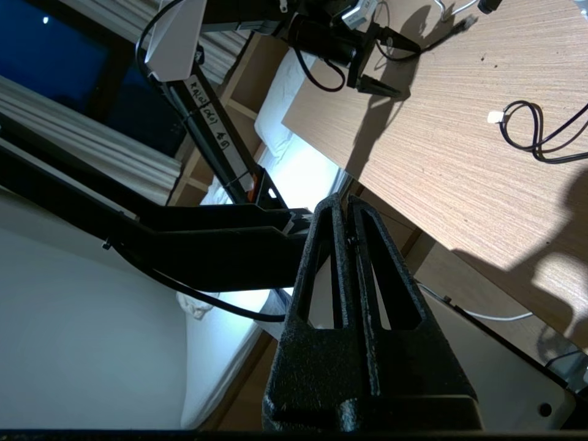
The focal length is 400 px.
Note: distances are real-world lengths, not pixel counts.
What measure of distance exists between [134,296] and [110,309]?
0.145 metres

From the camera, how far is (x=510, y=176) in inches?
15.34

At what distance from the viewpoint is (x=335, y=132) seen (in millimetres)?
865

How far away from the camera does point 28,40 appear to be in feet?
7.622

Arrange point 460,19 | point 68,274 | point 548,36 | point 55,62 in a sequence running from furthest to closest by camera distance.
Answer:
point 55,62 > point 68,274 > point 460,19 > point 548,36

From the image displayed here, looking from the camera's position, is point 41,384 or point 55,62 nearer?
point 41,384

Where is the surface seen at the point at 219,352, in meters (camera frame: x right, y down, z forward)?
(-0.288, 0.509, 1.537)

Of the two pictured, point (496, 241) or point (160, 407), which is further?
point (160, 407)

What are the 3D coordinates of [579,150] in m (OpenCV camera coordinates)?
(0.246, -0.060, 0.331)

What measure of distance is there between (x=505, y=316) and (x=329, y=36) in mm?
793

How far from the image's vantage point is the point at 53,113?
7.899 feet

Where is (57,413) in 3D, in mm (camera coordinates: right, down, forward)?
(-849, 696, 1452)

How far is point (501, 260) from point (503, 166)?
10.3 centimetres

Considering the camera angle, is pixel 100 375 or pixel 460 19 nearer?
pixel 460 19

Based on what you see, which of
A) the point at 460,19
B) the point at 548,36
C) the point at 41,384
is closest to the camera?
the point at 548,36

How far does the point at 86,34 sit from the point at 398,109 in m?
2.370

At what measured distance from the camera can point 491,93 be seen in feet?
1.515

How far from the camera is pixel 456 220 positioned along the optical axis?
0.438m

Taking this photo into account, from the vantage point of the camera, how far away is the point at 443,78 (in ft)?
1.863

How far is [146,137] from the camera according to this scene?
2606 millimetres

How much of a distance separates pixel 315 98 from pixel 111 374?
1388mm

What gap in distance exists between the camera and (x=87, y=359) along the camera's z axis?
1678 millimetres

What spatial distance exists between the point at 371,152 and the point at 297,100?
649 mm
